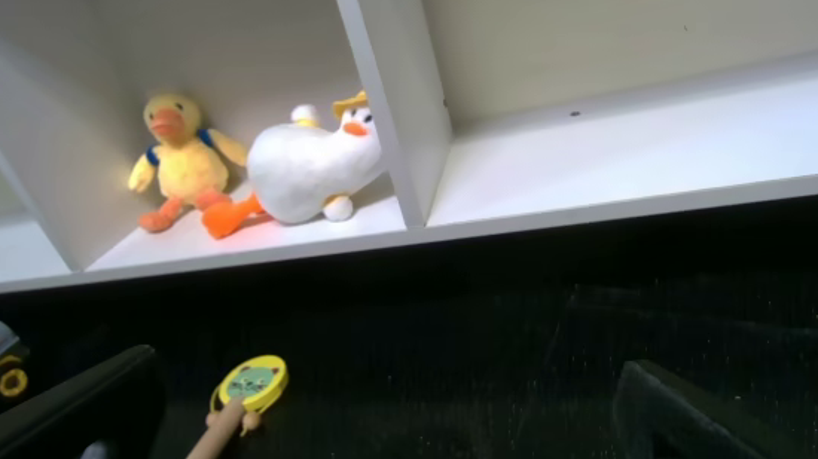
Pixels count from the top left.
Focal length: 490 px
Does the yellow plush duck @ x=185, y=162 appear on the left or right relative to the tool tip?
left
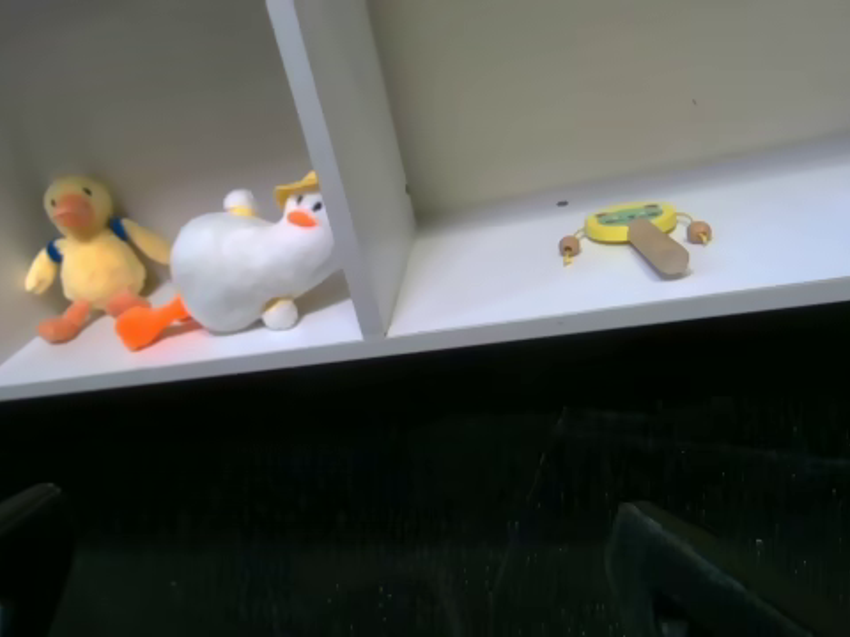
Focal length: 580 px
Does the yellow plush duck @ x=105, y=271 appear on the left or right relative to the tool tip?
left
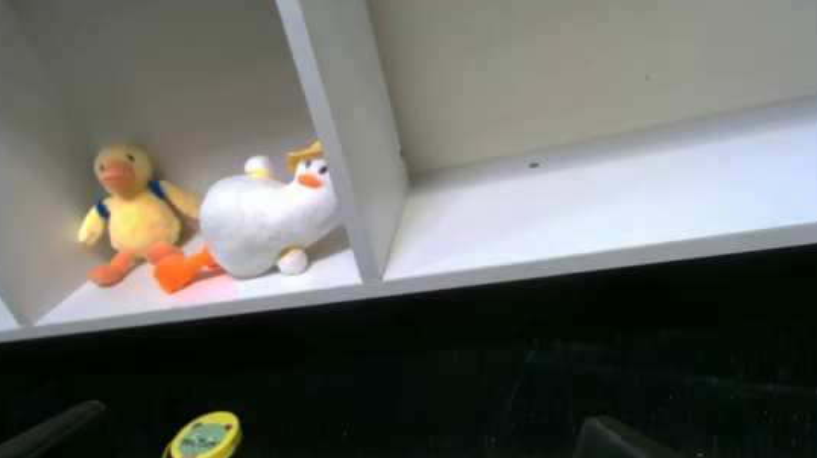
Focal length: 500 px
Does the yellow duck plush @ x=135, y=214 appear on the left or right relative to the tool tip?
left
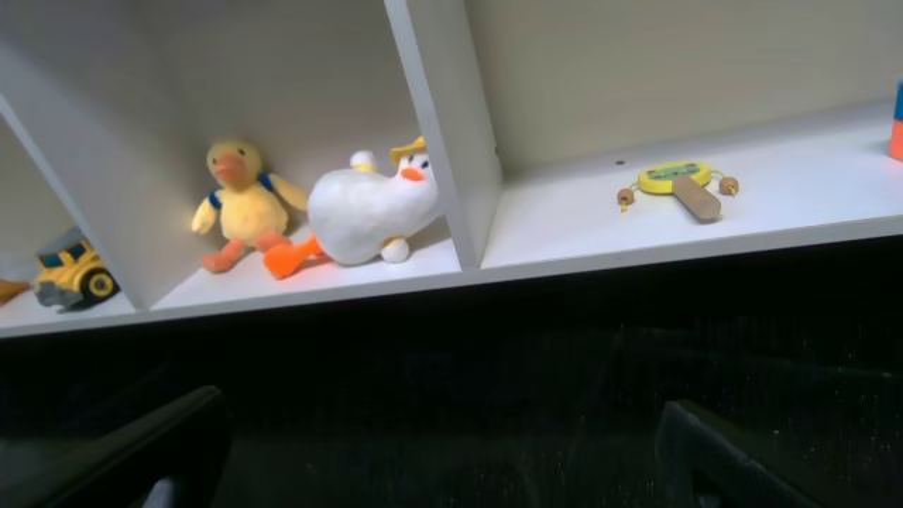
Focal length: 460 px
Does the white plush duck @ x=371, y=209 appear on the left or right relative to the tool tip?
left
